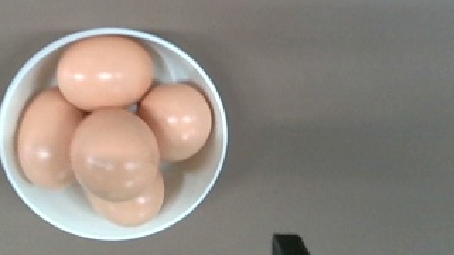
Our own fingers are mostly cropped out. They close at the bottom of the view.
**Question:** Gripper needs to face the topmost egg at 102,71. What's the shift across and up/down (centimeters)? Tell me briefly.
**Answer:** You'd go 1.3 centimetres left and 3.4 centimetres up.

**Question:** How far must the jaws travel forward to reach the level of the topmost egg at 102,71 (centimeters)? Tell me briefly.
**Answer:** Estimated 11.4 centimetres.

**Question:** Where is the white bowl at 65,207 left-right relative to the gripper fingers, and how far (centimeters)? Tell me briefly.
**Answer:** Approximately 3.5 centimetres left.

**Question:** Looking at the image, how far left or right of the fingertips is the orange-brown egg at 115,157 (centimeters)? Tell me briefly.
**Answer:** Looks like 0.5 centimetres left.

**Question:** If the end effector travels 20 centimetres straight along where it's pointed, does it stop short of the orange-brown egg at 115,157?
**Answer:** no

**Question:** Camera-to-white bowl range (centimeters)? Tell me briefly.
**Answer:** Around 30.1 centimetres.

